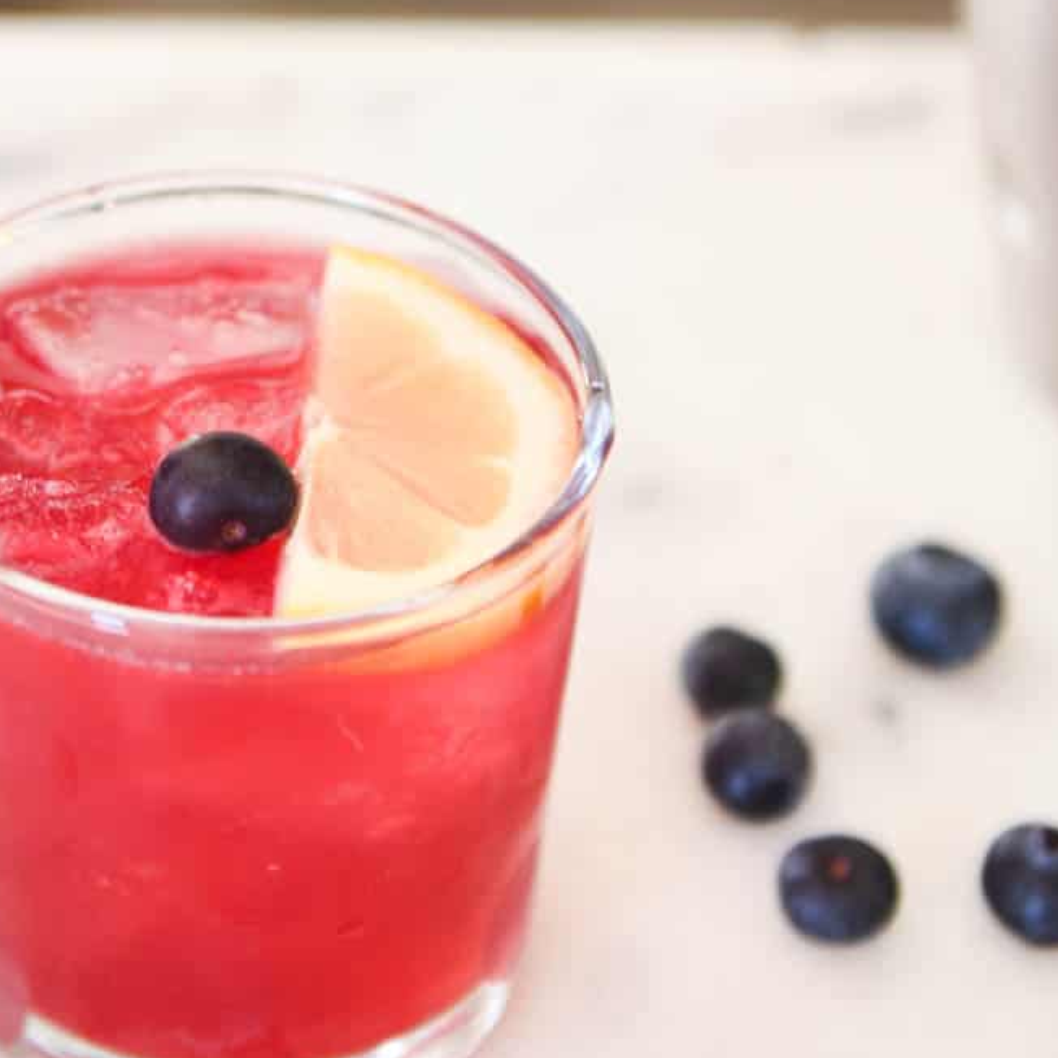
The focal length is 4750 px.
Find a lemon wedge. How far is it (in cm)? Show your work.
Position in the image: (416, 442)
Edges: (372, 607), (448, 288)
Apparent size = sqrt((448 - 372)**2 + (607 - 288)**2) = 328 px
Actual size ~ 3.8 cm
Depth = focal length * actual size / apparent size = 4750 * 3.8 / 328 = 55.0 cm
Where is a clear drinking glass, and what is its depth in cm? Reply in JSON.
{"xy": [236, 748], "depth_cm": 52.1}
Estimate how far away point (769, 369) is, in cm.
67.7
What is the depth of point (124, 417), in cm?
55.2
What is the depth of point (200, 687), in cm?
51.6
